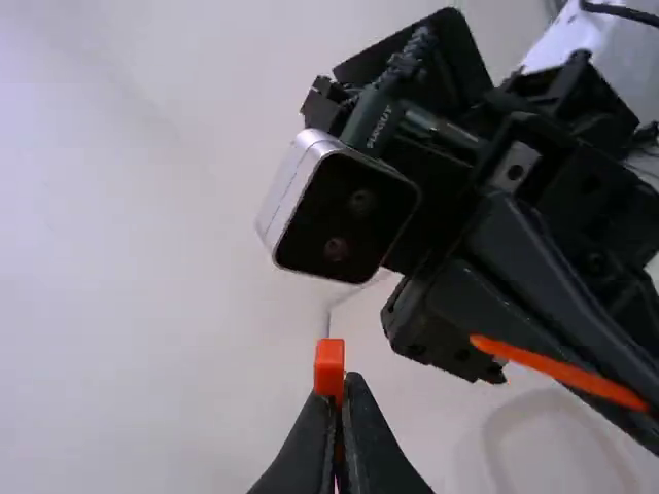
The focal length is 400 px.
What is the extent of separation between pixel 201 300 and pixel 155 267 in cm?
9.4

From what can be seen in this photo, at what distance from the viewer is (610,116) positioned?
220 millimetres

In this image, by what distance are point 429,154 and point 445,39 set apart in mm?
97

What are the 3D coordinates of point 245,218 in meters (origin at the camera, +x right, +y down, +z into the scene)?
(-0.225, -0.078, 0.974)

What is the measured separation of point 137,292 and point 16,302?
0.157 metres

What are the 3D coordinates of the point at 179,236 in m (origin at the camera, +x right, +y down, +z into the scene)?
(-0.285, -0.027, 0.721)

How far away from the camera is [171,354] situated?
0.560m

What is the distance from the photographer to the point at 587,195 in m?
0.145

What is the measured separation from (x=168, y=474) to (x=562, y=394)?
1.615 feet

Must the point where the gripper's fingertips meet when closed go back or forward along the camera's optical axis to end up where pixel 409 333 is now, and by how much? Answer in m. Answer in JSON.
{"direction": "forward", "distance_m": 0.058}

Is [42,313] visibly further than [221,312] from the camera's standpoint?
No

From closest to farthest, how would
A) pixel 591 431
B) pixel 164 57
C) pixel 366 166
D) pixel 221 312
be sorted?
pixel 366 166
pixel 591 431
pixel 221 312
pixel 164 57

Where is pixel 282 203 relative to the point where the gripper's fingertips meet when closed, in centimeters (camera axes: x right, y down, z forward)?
(-1.8, -5.0, 3.3)

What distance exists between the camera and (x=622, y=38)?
0.750 feet

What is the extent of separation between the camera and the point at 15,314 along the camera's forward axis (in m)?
0.414

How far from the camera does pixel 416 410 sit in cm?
66.0

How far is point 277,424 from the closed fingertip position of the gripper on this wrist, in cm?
63.4

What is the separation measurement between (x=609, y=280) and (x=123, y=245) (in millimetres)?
617

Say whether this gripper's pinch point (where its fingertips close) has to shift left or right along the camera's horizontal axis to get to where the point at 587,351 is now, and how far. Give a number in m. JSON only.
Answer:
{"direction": "right", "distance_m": 0.060}

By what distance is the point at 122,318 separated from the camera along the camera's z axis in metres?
0.523

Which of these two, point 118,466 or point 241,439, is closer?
point 118,466

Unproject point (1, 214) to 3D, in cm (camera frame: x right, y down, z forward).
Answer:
(-38.9, -4.2, 46.0)

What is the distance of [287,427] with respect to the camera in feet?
2.251

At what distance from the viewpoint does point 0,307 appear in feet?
1.334

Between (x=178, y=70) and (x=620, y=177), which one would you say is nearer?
(x=620, y=177)

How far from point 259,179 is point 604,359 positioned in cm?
91.5

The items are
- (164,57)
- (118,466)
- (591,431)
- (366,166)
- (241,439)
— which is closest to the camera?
(366,166)
